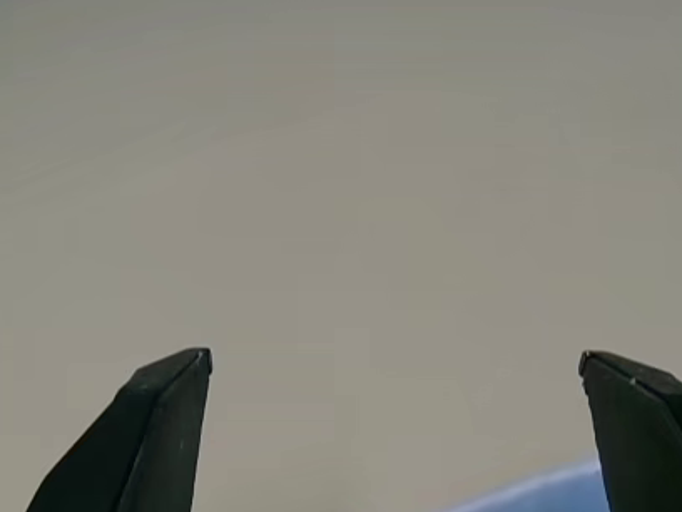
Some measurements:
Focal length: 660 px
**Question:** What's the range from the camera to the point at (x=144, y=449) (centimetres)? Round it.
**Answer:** Maybe 8 centimetres.

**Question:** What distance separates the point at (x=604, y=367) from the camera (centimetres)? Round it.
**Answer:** 11 centimetres.

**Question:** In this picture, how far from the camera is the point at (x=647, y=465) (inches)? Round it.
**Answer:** About 4 inches.

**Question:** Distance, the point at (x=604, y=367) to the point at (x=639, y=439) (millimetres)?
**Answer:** My estimate is 16 millimetres.

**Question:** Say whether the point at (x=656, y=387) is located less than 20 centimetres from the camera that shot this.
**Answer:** yes

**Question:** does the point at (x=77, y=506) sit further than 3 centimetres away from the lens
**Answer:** yes

